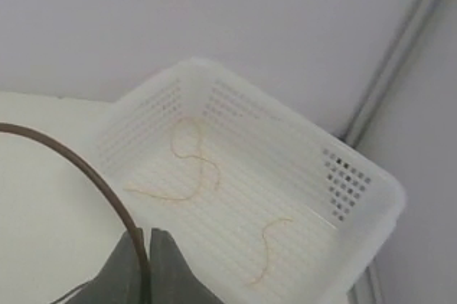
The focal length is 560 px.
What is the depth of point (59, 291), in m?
0.69
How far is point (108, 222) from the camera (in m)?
0.76
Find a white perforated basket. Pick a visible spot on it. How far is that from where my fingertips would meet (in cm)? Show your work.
Where the fingertips would meet: at (144, 236), depth ≈ 14.9 cm
White perforated basket: at (278, 215), depth ≈ 77.5 cm
Forward = object depth − fingertip depth = 77.5 − 14.9 = 62.6 cm
Right of the fingertips ≈ 18.0 cm
Down from the fingertips ≈ 4.5 cm
Straight-line distance = √(forward² + right² + down²) = √(62.6² + 18.0² + 4.5²) = 65.3 cm
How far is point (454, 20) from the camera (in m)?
0.66
